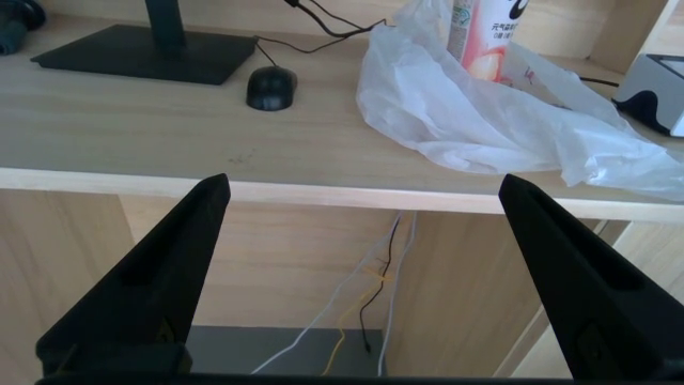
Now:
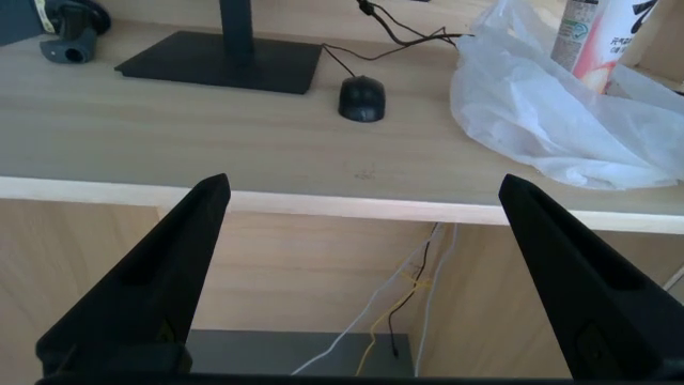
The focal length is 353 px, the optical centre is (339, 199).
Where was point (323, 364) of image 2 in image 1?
[288, 360]
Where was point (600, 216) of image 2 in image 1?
[468, 198]
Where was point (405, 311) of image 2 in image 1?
[374, 306]
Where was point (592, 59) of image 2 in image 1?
[478, 45]
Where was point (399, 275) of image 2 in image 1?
[364, 269]
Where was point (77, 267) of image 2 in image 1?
[22, 259]
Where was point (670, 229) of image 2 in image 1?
hidden
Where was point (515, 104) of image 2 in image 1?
[400, 89]
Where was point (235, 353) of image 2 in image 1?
[206, 347]
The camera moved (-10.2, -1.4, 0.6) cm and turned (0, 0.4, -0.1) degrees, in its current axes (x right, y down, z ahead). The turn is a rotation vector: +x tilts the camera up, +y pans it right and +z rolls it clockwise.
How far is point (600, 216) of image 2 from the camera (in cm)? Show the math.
Same point in image 1: (468, 198)
Lens distortion: small
With the camera's turn undone = (468, 198) rotated by (0, -0.4, 0.1) degrees = (465, 198)
Parallax in x = 465 - 600 = -135 px
Pixels from centre = 465 - 339 = 126 px
Depth = (focal length * move right - pixels from centre * move ahead) / parallax = (353 * (-10.2) - 126 * 0.6) / (-135) = (-3600.6 - 75.6) / (-135) = -3676.2 / (-135) = 27.2 cm
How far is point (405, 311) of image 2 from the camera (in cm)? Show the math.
Same point in image 1: (374, 306)
Lens distortion: small
With the camera's turn undone = (374, 306) rotated by (0, -0.4, 0.1) degrees = (371, 306)
Parallax in x = 371 - 405 = -34 px
Pixels from centre = 371 - 339 = 32 px
Depth = (focal length * move right - pixels from centre * move ahead) / parallax = (353 * (-10.2) - 32 * 0.6) / (-34) = (-3600.6 - 19.2) / (-34) = -3619.8 / (-34) = 106.5 cm
